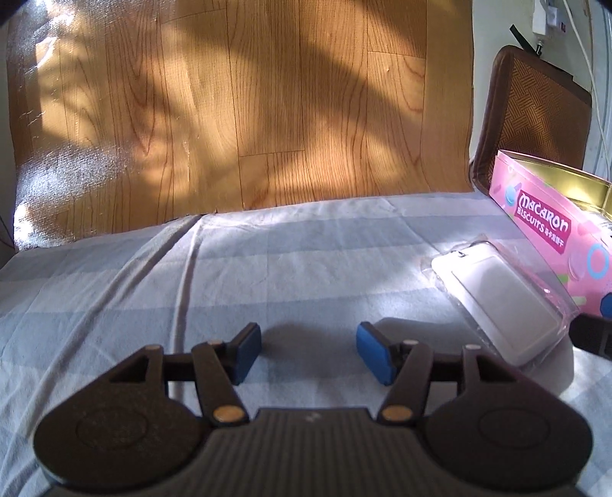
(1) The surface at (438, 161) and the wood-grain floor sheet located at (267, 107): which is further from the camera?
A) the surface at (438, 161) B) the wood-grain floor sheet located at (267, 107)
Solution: A
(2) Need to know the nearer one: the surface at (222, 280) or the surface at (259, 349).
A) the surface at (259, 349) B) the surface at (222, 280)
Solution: A
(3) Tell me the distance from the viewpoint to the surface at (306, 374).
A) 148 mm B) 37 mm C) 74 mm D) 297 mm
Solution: A
